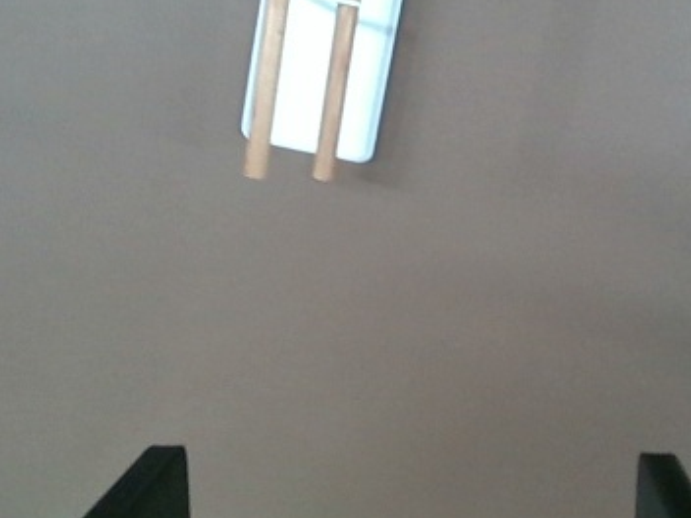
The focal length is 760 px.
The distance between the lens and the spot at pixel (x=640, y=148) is 0.588 meters.
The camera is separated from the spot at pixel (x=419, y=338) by 0.659 meters.
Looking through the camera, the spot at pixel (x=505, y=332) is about 0.648 meters away.
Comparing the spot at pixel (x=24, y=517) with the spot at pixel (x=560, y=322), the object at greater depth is the spot at pixel (x=24, y=517).
